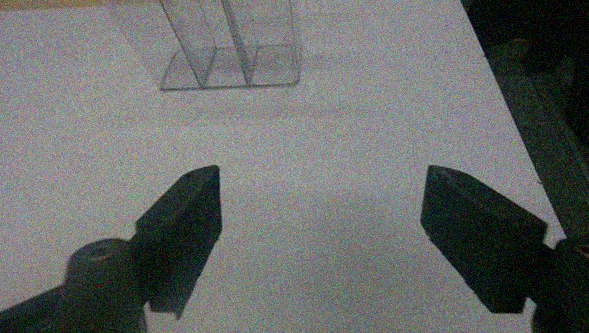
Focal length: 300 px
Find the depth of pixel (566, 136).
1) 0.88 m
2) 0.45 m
1
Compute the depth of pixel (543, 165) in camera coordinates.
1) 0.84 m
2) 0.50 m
1
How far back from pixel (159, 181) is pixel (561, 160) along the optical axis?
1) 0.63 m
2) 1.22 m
1
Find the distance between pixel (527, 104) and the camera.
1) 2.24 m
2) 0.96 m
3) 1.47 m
2
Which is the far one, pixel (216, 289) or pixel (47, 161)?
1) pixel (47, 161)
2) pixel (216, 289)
1
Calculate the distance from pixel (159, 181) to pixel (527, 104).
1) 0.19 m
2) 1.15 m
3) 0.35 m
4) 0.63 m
2
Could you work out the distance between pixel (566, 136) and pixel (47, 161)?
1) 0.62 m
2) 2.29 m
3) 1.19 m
3
